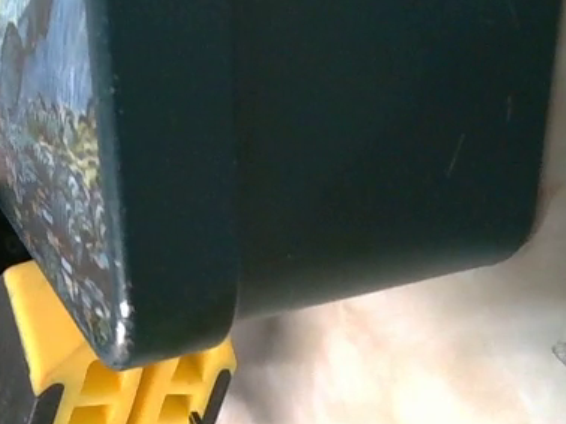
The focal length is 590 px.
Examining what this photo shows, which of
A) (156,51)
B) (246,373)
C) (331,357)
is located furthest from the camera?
(246,373)

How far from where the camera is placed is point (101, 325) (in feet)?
0.237

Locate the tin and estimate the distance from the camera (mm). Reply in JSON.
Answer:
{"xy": [382, 71], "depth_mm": 79}

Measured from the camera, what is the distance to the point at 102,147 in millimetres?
60

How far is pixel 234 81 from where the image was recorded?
6.6 centimetres

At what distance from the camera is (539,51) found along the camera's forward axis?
0.096m

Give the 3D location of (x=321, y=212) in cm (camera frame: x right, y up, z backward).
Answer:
(0.5, 0.0, -7.8)

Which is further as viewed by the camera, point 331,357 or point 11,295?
point 331,357

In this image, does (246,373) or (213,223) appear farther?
(246,373)

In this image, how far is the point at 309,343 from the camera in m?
0.177

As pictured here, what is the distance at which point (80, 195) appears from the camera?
2.84 inches

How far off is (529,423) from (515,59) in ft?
0.219

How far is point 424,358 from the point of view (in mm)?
135

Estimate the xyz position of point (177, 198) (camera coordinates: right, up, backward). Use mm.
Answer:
(-12, 1, -64)

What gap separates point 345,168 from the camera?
3.10 inches

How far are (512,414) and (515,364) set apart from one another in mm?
10

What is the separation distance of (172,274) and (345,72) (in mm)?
34

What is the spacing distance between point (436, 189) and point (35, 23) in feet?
0.204
